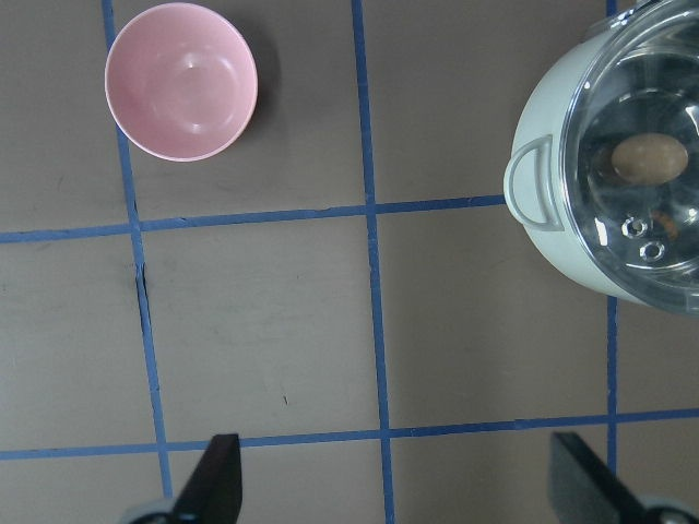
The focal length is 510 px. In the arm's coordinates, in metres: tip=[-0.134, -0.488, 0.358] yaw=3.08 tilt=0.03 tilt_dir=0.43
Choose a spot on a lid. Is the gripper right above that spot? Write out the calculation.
Lid: at (629, 142)
Spot straight below the gripper: (373, 278)
Error right in the picture: about 0.219 m
Error up in the picture: about 0.128 m
Picture right, in the arm's axes = (cos(yaw), sin(yaw)) = (cos(3.08), sin(3.08)) = (-0.998, 0.062)
Picture up, in the arm's axes = (-sin(yaw), cos(yaw)) = (-0.062, -0.998)
Move = error right * picture right + error up * picture up = 0.219 * (-0.998, 0.062) + 0.128 * (-0.062, -0.998) = (-0.226, -0.114) m
Goal = tip + move = (-0.134, -0.488) + (-0.226, -0.114) = (-0.360, -0.602) m
Length of the move = sqrt((-0.226)^2 + (-0.114)^2) = 0.253 m
Lined up (within 0.02 m)? 0.253 >= 0.02, so no
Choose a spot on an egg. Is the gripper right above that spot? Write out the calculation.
Egg: at (649, 158)
Spot straight below the gripper: (373, 278)
Error right in the picture: about 0.231 m
Error up in the picture: about 0.112 m
Picture right, in the arm's axes = (cos(yaw), sin(yaw)) = (cos(3.08), sin(3.08)) = (-0.998, 0.062)
Picture up, in the arm's axes = (-sin(yaw), cos(yaw)) = (-0.062, -0.998)
Move = error right * picture right + error up * picture up = 0.231 * (-0.998, 0.062) + 0.112 * (-0.062, -0.998) = (-0.237, -0.097) m
Goal = tip + move = (-0.134, -0.488) + (-0.237, -0.097) = (-0.371, -0.585) m
Length of the move = sqrt((-0.237)^2 + (-0.097)^2) = 0.256 m
Lined up (within 0.02 m)? 0.256 >= 0.02, so no
